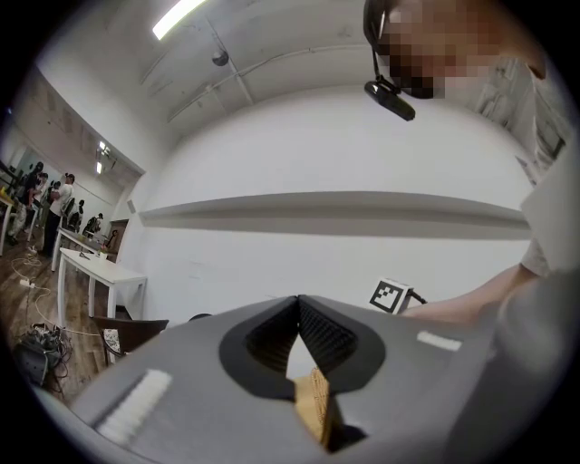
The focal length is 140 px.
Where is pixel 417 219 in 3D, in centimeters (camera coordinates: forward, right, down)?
(57.3, 66.2, -5.9)

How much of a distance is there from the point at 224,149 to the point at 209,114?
4.241 feet

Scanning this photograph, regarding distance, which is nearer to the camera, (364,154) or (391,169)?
(391,169)

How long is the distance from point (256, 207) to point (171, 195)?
975 millimetres

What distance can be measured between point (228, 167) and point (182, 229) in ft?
2.309

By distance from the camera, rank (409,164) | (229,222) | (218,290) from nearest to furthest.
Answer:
(409,164), (218,290), (229,222)

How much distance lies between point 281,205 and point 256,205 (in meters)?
0.154

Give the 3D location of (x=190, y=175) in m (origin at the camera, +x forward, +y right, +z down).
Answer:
(1.047, -0.946, -0.518)

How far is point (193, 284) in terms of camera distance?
78.8 cm

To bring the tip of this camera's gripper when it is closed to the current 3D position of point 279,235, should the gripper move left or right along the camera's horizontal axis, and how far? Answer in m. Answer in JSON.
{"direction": "left", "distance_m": 0.079}

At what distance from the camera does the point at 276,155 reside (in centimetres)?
78.1

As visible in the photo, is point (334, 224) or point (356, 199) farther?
point (334, 224)

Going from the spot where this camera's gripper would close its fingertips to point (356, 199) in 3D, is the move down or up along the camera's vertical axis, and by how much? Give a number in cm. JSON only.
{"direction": "up", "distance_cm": 20.1}

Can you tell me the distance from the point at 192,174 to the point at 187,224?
1.517ft

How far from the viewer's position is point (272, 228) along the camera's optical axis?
783 millimetres

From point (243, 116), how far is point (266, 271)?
67.18 inches

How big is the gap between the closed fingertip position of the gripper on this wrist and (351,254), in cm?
58.2

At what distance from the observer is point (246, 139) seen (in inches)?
38.83

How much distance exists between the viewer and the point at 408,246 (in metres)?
0.549

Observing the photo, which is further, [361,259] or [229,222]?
[229,222]

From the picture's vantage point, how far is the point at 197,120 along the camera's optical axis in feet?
5.127

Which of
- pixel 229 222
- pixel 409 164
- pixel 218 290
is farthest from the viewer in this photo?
pixel 229 222

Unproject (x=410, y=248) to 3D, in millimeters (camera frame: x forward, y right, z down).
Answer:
(542, 575, 88)

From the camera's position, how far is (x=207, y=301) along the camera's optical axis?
2.349ft

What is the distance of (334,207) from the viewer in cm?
71.4

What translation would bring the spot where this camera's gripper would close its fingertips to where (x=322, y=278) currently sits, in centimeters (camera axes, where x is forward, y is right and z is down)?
(50.7, 13.3, 17.3)

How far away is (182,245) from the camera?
955 mm
